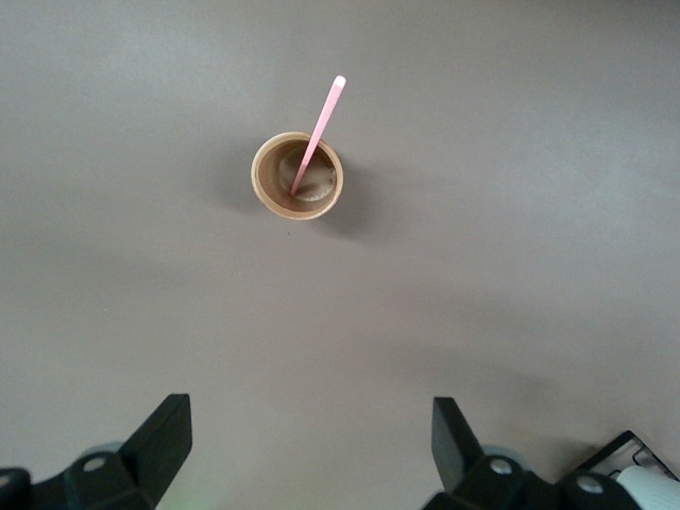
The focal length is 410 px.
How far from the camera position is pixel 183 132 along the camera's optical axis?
0.488 m

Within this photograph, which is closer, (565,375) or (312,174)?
(312,174)

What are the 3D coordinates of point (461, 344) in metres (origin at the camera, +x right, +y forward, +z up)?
(0.158, 0.544, -0.117)

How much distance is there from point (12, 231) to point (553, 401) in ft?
2.454

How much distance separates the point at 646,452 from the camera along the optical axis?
57.5 cm

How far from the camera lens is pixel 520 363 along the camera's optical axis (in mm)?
550

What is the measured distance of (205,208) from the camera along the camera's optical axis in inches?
20.01

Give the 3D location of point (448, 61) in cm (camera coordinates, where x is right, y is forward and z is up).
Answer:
(12.1, 46.6, 22.3)

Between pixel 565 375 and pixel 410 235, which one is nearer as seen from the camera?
pixel 410 235

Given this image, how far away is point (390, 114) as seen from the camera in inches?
18.91

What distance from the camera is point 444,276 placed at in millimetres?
524

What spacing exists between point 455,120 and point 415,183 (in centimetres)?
8.5

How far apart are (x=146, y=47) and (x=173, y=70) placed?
0.039 metres

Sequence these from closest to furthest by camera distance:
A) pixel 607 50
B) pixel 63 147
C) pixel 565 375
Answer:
1. pixel 607 50
2. pixel 63 147
3. pixel 565 375

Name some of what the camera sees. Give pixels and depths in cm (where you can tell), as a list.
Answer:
- thin straight chopstick (317, 134): 34.7 cm
- round wooden cup (278, 181)

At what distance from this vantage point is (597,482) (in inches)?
3.72

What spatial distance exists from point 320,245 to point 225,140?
17.0 centimetres

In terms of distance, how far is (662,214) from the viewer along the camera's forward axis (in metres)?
0.502
